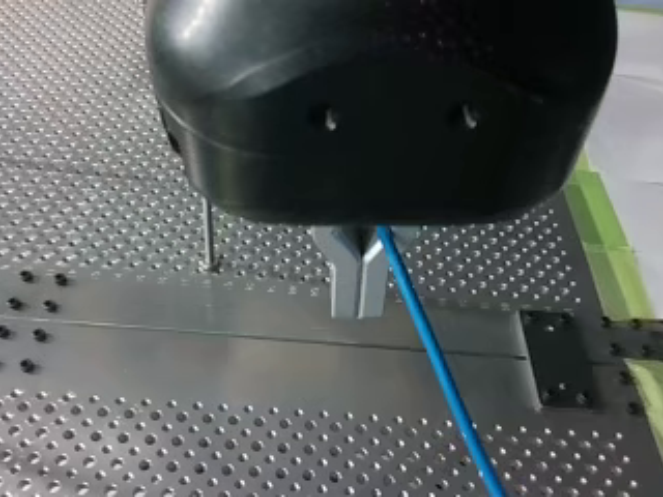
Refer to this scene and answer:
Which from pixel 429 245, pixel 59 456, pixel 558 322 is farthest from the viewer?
pixel 429 245

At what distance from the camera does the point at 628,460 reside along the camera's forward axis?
51.0 cm

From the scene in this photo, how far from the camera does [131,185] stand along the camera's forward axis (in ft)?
2.138

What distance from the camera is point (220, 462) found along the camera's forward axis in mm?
463

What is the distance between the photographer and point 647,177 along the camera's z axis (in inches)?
30.47

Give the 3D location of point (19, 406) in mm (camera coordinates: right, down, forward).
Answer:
(-240, 122, 475)

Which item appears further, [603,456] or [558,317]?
[558,317]

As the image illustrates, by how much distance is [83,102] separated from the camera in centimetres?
73.3

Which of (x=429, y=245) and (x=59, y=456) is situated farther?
(x=429, y=245)

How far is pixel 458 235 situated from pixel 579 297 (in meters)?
0.129

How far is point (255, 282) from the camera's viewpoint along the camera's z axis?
0.585 metres

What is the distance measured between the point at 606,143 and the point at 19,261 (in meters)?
0.686

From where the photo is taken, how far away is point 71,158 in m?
0.667

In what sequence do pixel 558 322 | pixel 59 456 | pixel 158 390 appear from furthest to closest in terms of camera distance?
pixel 558 322 → pixel 158 390 → pixel 59 456

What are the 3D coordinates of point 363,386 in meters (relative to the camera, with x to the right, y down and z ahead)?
(0.027, 0.115, 0.522)

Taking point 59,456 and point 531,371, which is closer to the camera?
point 59,456

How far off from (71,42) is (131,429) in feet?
1.836

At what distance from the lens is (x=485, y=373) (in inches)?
21.39

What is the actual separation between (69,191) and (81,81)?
19.2 cm

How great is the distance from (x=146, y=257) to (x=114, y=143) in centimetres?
17.3

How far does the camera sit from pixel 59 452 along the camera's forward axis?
45.3 cm

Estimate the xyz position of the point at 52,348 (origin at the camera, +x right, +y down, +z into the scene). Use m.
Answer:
(-0.230, 0.083, 0.512)

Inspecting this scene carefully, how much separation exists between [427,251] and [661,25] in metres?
0.683
